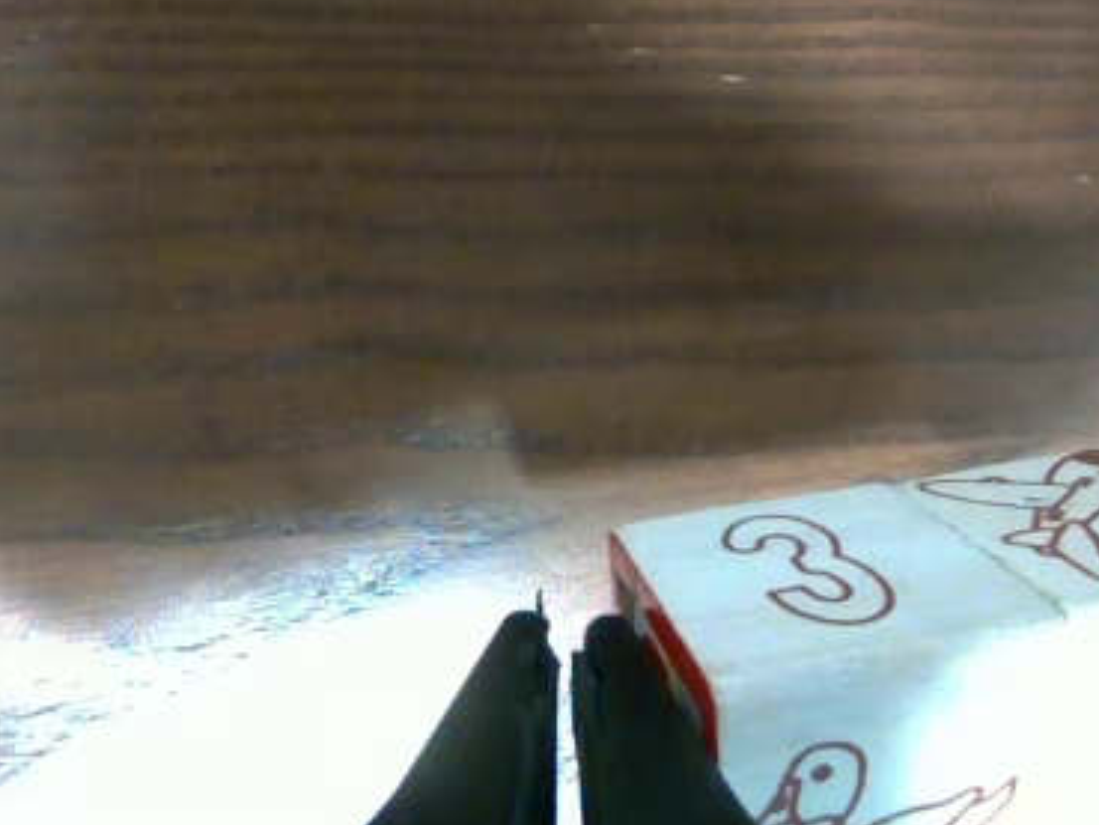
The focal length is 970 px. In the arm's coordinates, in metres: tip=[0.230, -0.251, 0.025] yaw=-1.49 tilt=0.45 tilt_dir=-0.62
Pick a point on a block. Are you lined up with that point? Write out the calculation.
Block: at (984, 677)
Going straight down, the gripper lands at: (486, 547)
Gap right in the image ≈ 0.031 m
Gap up in the image ≈ 0.006 m, ignoring height (the point only appears below the landing spot because of the viewpoint)
Image right, in the arm's axes = (cos(yaw), sin(yaw)) = (cos(-1.49), sin(-1.49)) = (0.081, -0.997)
Image up, in the arm's axes = (-sin(yaw), cos(yaw)) = (0.997, 0.081)
Move = gap right × image right + gap up × image up = 0.031 × (0.081, -0.997) + 0.006 × (0.997, 0.081) = (0.008, -0.030) m
New position = tip + move = (0.230, -0.251) + (0.008, -0.030) = (0.238, -0.281) m
Length of the move = √(0.008² + (-0.030)²) = 0.031 m
Lined up (within 0.02 m)? 0.031 ≥ 0.02, so no
